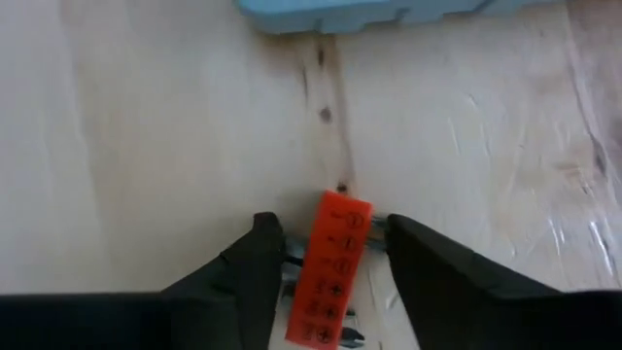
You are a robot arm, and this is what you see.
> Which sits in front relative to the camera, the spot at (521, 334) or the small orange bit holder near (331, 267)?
the spot at (521, 334)
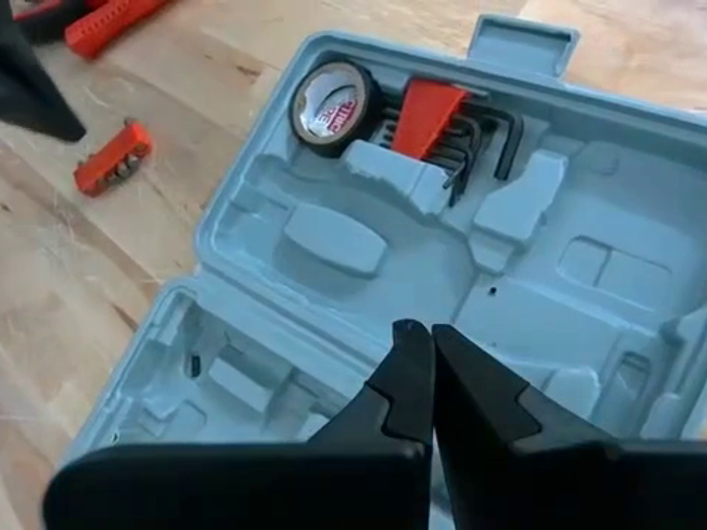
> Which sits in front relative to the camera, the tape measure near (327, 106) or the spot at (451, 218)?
the spot at (451, 218)
